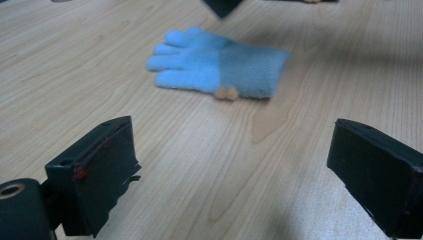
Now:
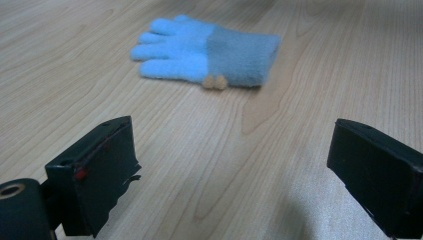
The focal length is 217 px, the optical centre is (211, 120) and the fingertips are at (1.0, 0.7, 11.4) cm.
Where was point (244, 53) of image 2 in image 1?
[254, 67]
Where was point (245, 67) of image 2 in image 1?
[256, 80]
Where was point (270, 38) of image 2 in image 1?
[279, 53]
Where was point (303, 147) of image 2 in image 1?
[310, 156]
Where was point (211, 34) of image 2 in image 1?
[223, 47]
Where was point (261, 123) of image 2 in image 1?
[270, 133]
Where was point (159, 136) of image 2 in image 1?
[174, 143]
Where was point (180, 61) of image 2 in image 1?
[193, 72]
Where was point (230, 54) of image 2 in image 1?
[242, 67]
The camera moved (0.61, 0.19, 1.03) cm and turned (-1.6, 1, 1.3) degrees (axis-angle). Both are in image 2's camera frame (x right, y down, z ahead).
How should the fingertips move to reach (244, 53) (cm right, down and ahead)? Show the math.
Same point in image 1: (254, 67)
Lens distortion: small
Without the rotation = (254, 67) rotated by (1.6, -1, -1.3) degrees = (249, 60)
Parallax in y = 60 - 53 = 7 px, too small to triangulate
Depth ≈ 16.4 cm
Right of the camera = (x - centre x) × depth / focal length = (244 - 211) × 16.4 / 217 = 2.5 cm
Down from the camera = (y - centre y) × depth / focal length = (53 - 120) × 16.4 / 217 = -5.1 cm
Offset = (right, down, depth) - fingertips = (2.5, -5.1, 16.4) - (1.0, 0.7, 11.4) = (1.5, -5.8, 5.0) cm
Is that point where the fingertips would close? no
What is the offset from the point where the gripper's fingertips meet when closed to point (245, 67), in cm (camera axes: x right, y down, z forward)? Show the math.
Same point in image 1: (256, 80)
Lens distortion: small
Without the rotation = (256, 80) rotated by (1.6, -1, -1.3) degrees = (251, 73)
Parallax in x = 251 - 245 = 6 px, too small to triangulate
Depth ≈ 15.7 cm
Right of the camera = (x - centre x) × depth / focal length = (245 - 211) × 15.7 / 217 = 2.5 cm
Down from the camera = (y - centre y) × depth / focal length = (67 - 120) × 15.7 / 217 = -3.8 cm
Offset = (right, down, depth) - fingertips = (2.5, -3.8, 15.7) - (1.0, 0.7, 11.4) = (1.5, -4.5, 4.3) cm
Is that point where the fingertips would close? no
